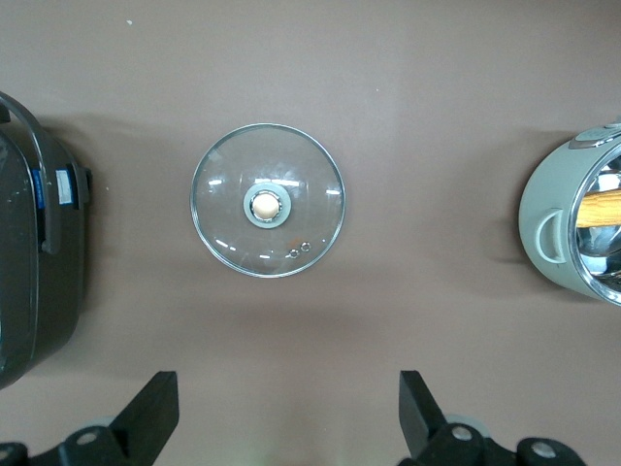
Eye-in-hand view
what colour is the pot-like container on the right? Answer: It's a pale mint green.
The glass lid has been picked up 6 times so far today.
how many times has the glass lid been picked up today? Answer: It's been picked up 6 times today.
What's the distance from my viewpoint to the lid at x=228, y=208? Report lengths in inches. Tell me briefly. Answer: 23.2 inches.
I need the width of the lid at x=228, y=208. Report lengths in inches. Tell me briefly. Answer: Something like 9.5 inches.
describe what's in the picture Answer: A round glass lid lies on a plain beige-grey surface between a dark appliance-like object with a handle on the left and a pale green pot with something yellow inside on the right, with two black gripper fingers at the bottom edge.
